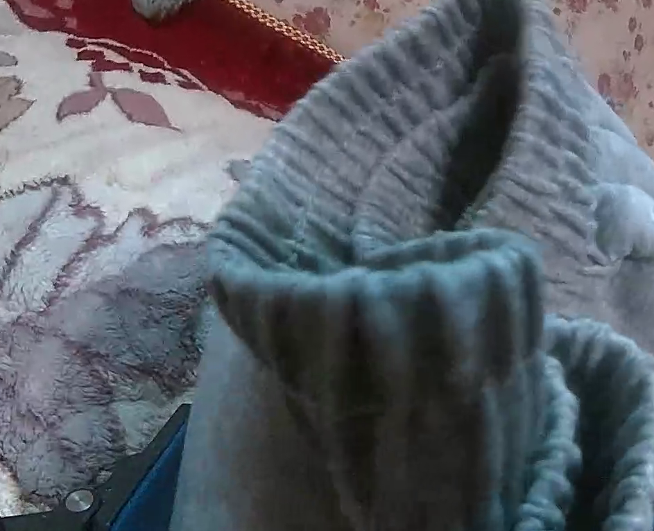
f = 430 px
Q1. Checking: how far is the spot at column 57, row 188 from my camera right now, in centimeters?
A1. Roughly 15.7 cm.

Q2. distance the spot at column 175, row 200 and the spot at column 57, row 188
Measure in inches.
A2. Roughly 2.2 in.

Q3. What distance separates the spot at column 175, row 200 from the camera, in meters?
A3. Roughly 0.182 m.

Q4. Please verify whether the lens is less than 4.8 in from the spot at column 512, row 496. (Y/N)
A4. Y.

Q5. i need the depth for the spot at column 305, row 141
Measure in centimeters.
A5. Roughly 7.4 cm.

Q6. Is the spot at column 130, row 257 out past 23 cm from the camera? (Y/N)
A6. N.

